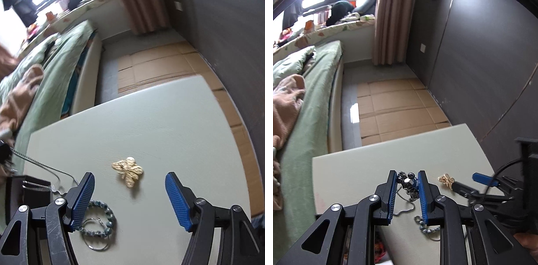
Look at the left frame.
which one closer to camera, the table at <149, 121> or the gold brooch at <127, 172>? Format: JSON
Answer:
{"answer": "gold brooch"}
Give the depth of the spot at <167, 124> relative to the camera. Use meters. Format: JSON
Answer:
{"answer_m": 0.183}
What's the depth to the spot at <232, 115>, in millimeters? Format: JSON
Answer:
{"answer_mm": 569}
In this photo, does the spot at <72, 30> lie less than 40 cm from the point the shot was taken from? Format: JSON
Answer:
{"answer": false}
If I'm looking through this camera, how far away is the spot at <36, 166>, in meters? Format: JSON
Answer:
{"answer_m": 0.246}
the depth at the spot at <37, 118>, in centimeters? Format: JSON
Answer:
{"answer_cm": 35.9}
